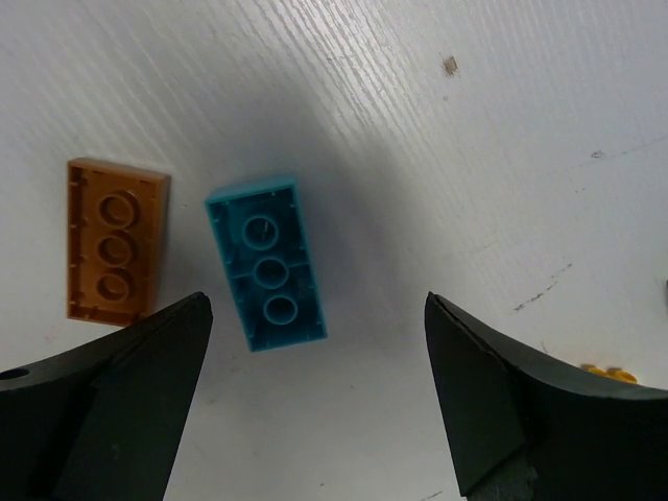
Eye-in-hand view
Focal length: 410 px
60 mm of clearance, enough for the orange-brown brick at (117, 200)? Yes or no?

yes

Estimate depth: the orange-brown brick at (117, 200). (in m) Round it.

0.15 m

